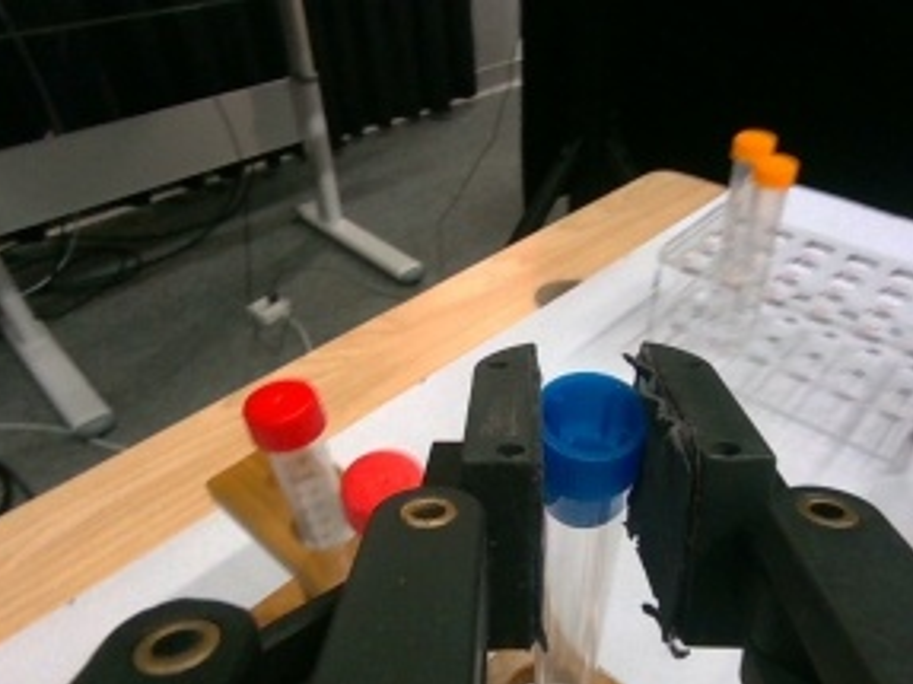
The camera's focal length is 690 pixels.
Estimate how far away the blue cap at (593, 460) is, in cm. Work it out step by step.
Actual size ≈ 2.2 cm
Opposite edges: (593, 373), (593, 523)
Size in the image = 523 − 373 = 150 px
Depth = focal length × actual size / size in the image = 690 × 2.2 / 150 = 10.1 cm
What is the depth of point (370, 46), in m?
2.241
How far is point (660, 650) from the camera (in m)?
0.276
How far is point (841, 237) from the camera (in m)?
0.536
